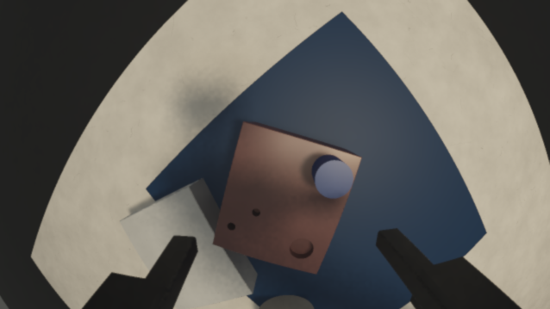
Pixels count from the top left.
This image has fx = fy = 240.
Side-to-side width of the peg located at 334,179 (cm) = 2.6
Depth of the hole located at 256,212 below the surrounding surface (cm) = 0.9
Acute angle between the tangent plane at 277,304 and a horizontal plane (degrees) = 90
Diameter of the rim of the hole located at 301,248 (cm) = 2.0
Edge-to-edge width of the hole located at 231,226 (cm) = 0.7
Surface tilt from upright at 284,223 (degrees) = 90
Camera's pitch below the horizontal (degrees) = 82
